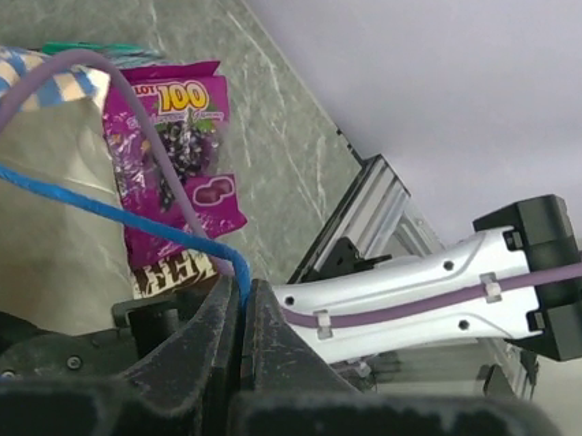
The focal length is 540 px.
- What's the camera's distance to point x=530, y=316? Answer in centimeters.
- About 30.3 cm.
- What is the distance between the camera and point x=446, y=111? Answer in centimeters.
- Looks like 80.0 cm.
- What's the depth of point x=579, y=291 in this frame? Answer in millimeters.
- Approximately 311 mm.
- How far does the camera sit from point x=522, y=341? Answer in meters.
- The depth is 0.322 m.
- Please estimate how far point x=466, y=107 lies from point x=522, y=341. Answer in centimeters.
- They're about 52.7 cm apart.
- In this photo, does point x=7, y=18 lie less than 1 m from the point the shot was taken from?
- yes
